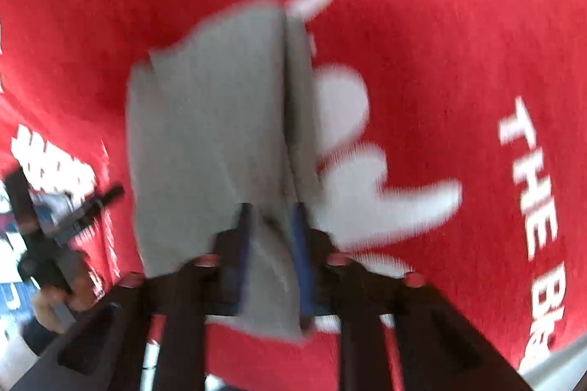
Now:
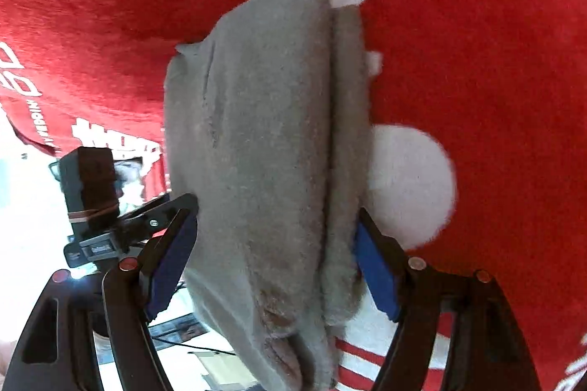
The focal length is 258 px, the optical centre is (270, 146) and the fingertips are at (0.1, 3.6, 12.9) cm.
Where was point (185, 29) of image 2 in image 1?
[164, 37]
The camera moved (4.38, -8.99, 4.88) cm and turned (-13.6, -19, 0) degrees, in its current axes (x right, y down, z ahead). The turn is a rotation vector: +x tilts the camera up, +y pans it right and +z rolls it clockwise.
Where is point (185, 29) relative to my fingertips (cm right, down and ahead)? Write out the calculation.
In image 1: (164, 37)
Lens distortion: too large to triangulate
Estimated depth ≈ 22.4 cm
Right of the camera ≈ -8.3 cm
Down from the camera ≈ -11.4 cm
Offset = (right, down, depth) − fingertips = (-8.3, -11.4, 22.4) − (0.1, 3.6, 12.9) = (-8.4, -15.0, 9.5) cm
Between the fingers? no
